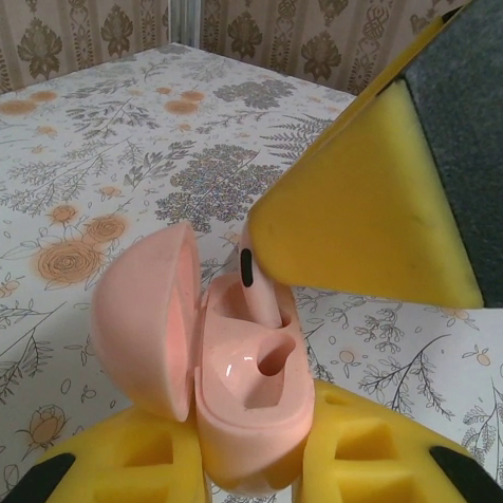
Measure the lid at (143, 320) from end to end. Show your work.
Physical span: about 3.1 cm
Opposite edges: (137, 405), (151, 235)
Span in pixels = sqrt((151 - 137)^2 + (405 - 235)^2) = 171 px
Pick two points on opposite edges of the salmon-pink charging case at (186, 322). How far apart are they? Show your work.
Physical span: about 4.3 cm
Opposite edges: (119, 256), (305, 438)
Span in pixels = sqrt((305 - 119)^2 + (438 - 256)^2) = 260 px
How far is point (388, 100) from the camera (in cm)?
5.5
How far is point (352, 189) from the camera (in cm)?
6.3
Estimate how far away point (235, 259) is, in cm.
30.3
